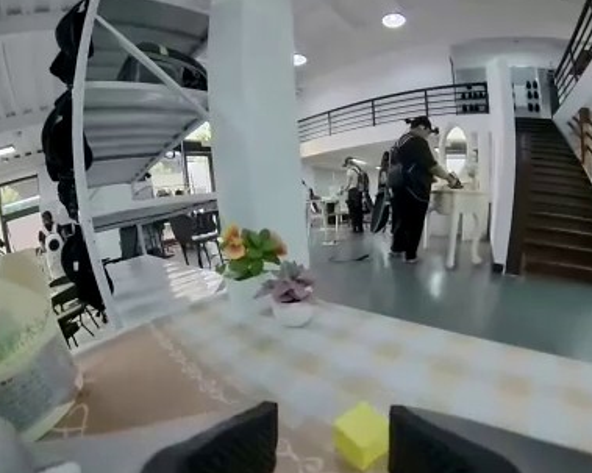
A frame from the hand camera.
The camera is separated from pixel column 213, row 258 by 3.51 metres.
Pixel column 503, row 283 appears at a camera distance of 1.50 metres.
The distance from the camera to pixel column 364, row 298 is 1.65 metres.
The distance between the camera and pixel column 327, row 270 comes out to 2.45 metres.
Looking through the camera, pixel column 296, row 440 is about 0.14 metres away.
Along the camera's viewing axis, pixel column 192, row 373 is 0.25 metres out.
Measured in 3D, the distance from pixel column 364, row 298 to pixel column 296, row 440 is 1.62 metres.
